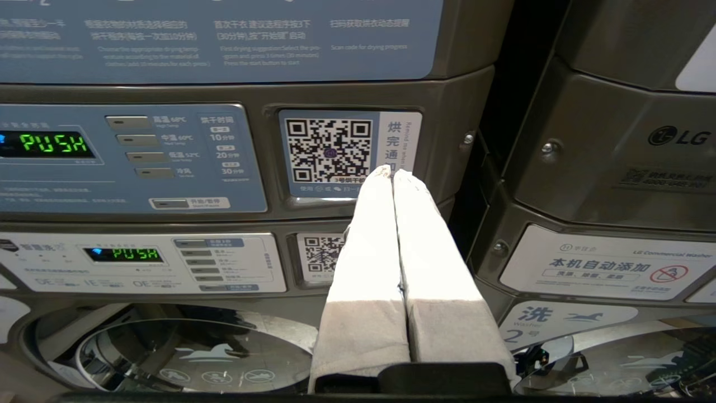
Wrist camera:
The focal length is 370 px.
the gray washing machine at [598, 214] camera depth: 13 inches
